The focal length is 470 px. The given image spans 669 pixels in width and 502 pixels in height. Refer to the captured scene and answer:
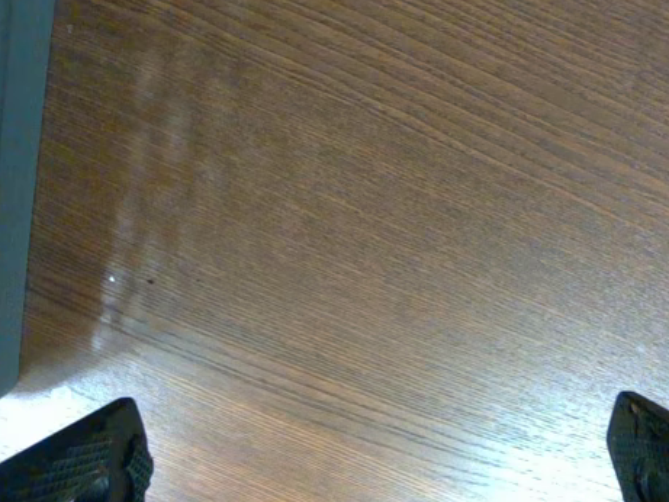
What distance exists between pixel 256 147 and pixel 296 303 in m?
0.082

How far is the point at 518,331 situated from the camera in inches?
9.09

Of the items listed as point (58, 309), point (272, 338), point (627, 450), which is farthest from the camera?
point (58, 309)

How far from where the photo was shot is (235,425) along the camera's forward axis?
282mm

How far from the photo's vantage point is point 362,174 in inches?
8.89

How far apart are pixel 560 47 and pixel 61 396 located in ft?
1.094

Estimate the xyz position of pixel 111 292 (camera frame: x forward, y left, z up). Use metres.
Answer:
(0.272, 0.123, -0.023)

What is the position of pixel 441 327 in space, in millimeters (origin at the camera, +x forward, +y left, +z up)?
(239, -56, -39)

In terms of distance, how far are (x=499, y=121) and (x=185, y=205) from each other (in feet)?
0.525

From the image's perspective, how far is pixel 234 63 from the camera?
0.224m

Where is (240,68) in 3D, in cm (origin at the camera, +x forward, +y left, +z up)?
(22.4, 4.3, 8.5)

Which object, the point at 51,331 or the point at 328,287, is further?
the point at 51,331

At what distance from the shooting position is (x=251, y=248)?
248mm

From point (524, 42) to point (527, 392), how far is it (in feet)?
0.562

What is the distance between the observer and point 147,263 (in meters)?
0.263

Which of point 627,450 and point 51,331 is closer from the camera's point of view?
point 627,450

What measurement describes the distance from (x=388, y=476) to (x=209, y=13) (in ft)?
0.853

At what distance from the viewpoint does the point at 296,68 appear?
0.717ft

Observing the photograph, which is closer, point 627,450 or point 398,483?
point 627,450

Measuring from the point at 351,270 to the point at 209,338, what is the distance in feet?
0.299

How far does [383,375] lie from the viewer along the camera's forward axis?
25.3cm

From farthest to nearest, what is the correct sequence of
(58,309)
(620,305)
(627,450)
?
1. (58,309)
2. (620,305)
3. (627,450)

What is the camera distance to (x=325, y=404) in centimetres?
26.5
